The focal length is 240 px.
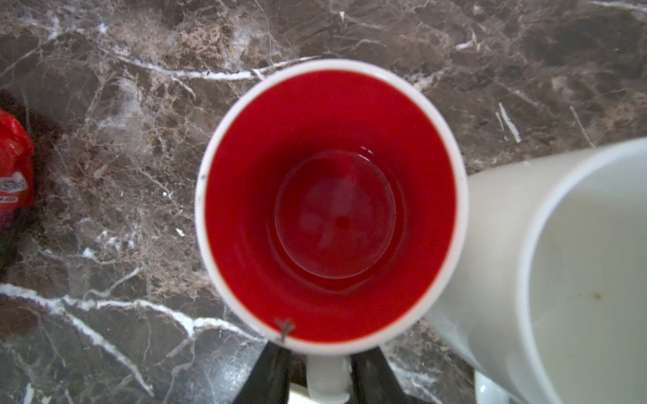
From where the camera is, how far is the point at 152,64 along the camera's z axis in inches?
6.88

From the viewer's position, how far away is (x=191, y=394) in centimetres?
14.9

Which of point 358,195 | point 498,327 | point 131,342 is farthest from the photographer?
point 131,342

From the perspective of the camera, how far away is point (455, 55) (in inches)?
6.12

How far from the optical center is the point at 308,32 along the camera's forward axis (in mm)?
166

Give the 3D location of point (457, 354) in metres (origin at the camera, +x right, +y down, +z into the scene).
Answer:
(0.078, 0.084, 0.139)

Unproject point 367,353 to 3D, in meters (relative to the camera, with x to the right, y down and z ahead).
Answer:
(0.013, 0.043, 0.072)

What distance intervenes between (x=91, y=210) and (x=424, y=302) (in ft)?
0.73

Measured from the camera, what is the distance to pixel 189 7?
0.580ft

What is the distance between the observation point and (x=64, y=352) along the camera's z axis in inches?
6.26

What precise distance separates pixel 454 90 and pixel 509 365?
14.6cm

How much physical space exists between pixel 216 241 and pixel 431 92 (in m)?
0.15

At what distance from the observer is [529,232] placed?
0.200ft

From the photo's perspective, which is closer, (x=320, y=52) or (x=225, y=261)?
(x=225, y=261)

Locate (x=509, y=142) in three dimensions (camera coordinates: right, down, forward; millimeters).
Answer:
(116, -35, 147)

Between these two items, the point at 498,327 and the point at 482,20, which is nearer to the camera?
the point at 498,327

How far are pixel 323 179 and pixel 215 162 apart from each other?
0.223 ft

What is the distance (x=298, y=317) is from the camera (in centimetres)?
8.1

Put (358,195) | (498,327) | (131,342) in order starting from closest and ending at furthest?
(498,327) < (358,195) < (131,342)

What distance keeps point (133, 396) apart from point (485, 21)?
1.074 ft

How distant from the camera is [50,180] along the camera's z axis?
0.567ft

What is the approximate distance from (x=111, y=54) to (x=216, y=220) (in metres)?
0.20

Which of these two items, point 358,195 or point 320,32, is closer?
point 358,195
